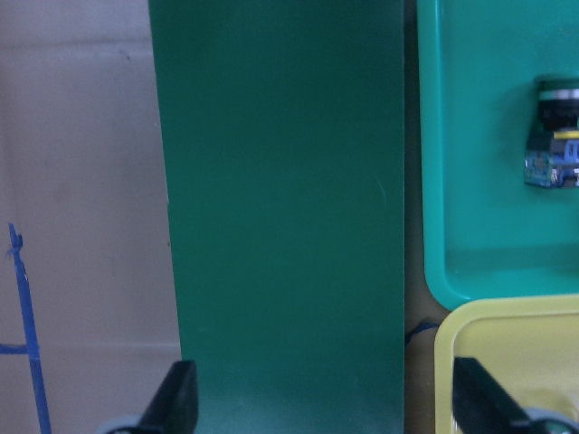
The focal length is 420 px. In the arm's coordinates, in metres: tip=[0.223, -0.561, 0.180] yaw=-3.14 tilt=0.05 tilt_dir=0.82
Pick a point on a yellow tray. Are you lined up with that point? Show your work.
Yellow tray: at (523, 339)
Spot straight below the gripper: (316, 286)
Offset right in the image ≈ 0.169 m
Offset up in the image ≈ -0.067 m
Image right, in the arm's axes = (cos(yaw), sin(yaw)) = (cos(-3.14), sin(-3.14)) = (-1.000, -0.002)
Image up, in the arm's axes = (-sin(yaw), cos(yaw)) = (0.002, -1.000)
Move = offset right * image right + offset up * image up = 0.169 * (-1.000, -0.002) + (-0.067) * (0.002, -1.000) = (-0.169, 0.067) m
Target = tip + move = (0.223, -0.561) + (-0.169, 0.067) = (0.054, -0.494) m
Distance to move = sqrt((-0.169)^2 + 0.067^2) = 0.182 m
Lined up (within 0.02 m)? 0.182 >= 0.02, so no
